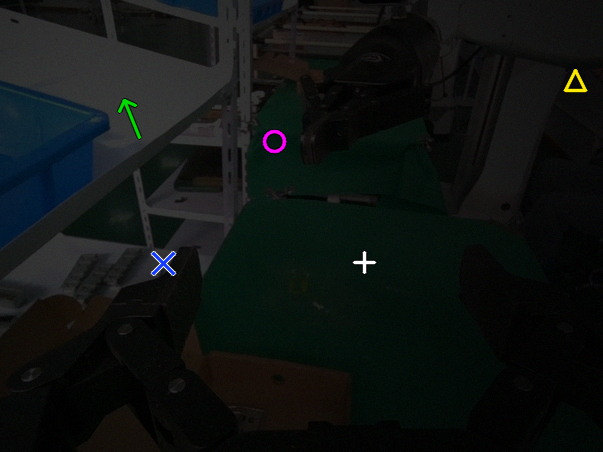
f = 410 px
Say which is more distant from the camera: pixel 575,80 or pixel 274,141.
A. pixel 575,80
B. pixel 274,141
A

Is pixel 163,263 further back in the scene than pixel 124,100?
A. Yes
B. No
A

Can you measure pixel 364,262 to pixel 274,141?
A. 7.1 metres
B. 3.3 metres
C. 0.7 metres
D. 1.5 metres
C

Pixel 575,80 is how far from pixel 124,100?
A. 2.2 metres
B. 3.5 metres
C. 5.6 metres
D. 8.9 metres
B

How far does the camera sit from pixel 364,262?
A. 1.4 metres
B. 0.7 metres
B

